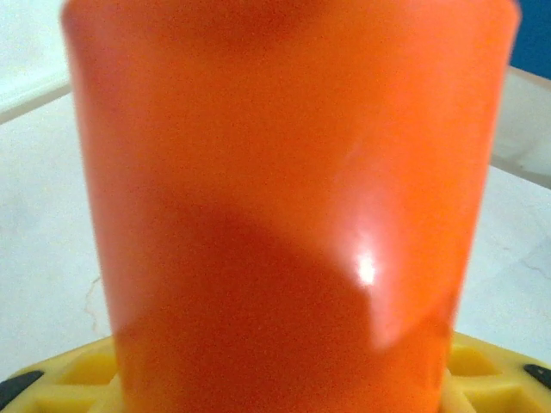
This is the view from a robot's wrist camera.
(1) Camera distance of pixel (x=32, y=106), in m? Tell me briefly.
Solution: The distance from the camera to pixel (x=32, y=106) is 0.420 m.
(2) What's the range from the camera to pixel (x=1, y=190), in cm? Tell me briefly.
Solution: The estimated depth of pixel (x=1, y=190) from the camera is 32.2 cm.
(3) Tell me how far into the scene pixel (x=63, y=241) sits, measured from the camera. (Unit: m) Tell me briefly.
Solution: The distance between the lens and pixel (x=63, y=241) is 0.300 m.
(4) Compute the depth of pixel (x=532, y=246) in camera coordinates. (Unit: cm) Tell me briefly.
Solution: From the lens, pixel (x=532, y=246) is about 41.8 cm away.
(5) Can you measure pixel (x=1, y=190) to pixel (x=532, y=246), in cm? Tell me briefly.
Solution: Pixel (x=1, y=190) and pixel (x=532, y=246) sit about 59.6 cm from each other.
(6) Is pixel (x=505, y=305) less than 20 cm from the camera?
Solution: No
